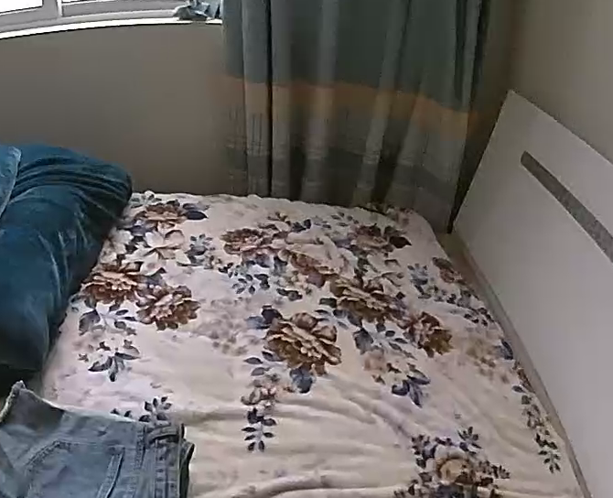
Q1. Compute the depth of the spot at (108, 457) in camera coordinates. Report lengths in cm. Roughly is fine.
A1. Around 80 centimeters.

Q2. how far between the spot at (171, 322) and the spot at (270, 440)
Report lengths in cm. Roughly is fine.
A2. Around 40 centimeters.

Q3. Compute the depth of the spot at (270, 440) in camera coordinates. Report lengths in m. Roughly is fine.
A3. Around 1.04 meters.

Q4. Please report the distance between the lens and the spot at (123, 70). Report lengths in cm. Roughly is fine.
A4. Around 199 centimeters.

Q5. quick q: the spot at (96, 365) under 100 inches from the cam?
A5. Yes.

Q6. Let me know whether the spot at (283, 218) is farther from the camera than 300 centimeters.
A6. No.

